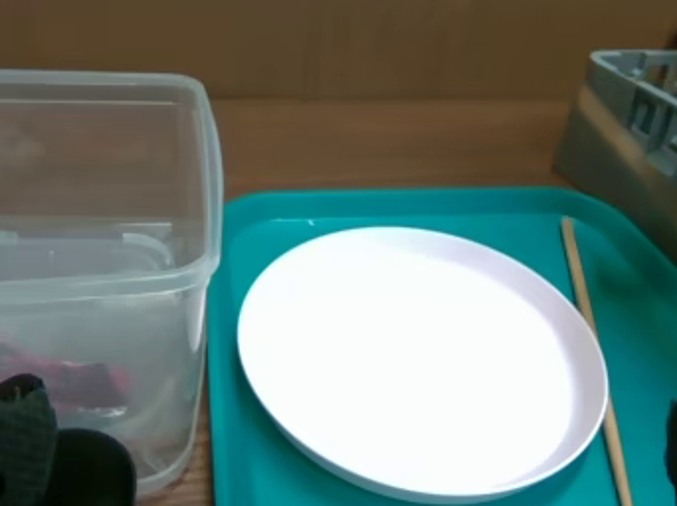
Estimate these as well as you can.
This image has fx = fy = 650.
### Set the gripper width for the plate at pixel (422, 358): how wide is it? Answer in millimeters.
181 mm

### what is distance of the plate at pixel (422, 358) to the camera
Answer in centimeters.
33.5 cm

